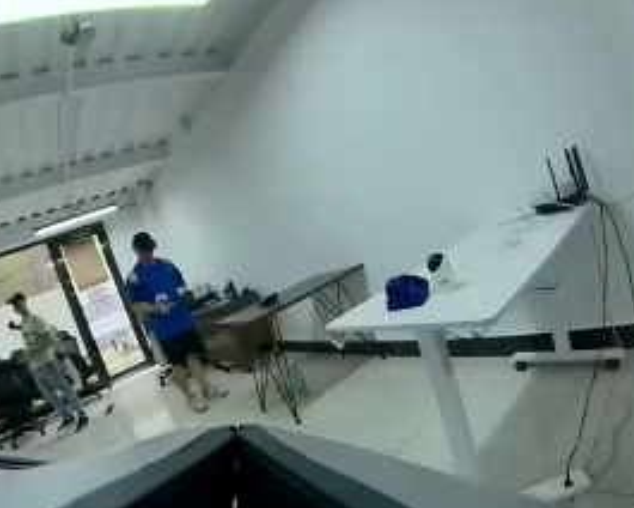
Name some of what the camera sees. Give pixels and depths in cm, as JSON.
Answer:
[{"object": "cloth", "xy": [407, 288], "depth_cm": 102.4}]

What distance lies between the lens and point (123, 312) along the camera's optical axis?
4.35 metres

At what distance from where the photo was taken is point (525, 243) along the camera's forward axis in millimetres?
1153

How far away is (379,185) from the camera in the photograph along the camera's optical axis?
217.0 centimetres

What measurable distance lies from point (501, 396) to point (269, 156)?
2.21 m

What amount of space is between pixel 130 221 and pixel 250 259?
89.59 inches

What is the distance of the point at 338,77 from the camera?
2.09 metres

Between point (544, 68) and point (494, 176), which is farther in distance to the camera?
point (494, 176)

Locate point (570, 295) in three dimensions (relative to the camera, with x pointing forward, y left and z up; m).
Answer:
(1.483, -1.122, -0.181)

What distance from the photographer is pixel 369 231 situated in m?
2.34

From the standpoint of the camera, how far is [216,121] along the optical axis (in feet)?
10.17

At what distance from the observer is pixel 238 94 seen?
2.78 metres

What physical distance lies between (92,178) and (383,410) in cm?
376.2

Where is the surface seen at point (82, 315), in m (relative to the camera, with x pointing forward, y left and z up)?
(4.040, 3.022, -0.818)

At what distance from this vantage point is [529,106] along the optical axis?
4.770 feet

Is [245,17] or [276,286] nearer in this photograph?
[245,17]

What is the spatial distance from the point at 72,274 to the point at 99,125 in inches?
88.06

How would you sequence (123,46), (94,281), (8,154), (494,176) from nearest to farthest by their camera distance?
(494,176)
(123,46)
(8,154)
(94,281)
